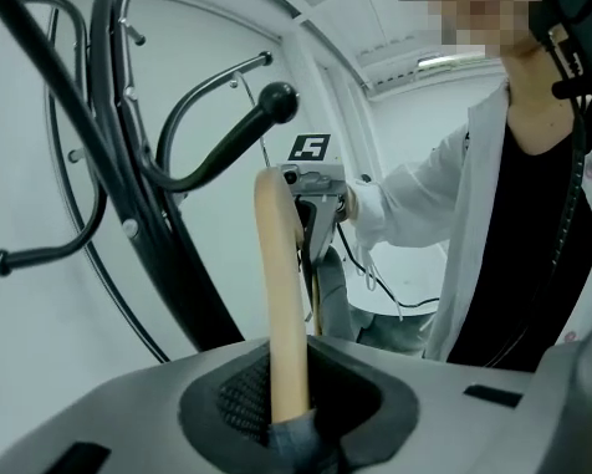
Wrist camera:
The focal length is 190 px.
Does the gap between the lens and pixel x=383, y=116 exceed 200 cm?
Yes.

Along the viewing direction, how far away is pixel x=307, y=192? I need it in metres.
0.249

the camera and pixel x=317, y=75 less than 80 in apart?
Yes.

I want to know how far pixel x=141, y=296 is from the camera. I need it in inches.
17.8

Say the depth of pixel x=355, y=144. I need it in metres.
2.243

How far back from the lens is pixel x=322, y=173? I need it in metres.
0.243

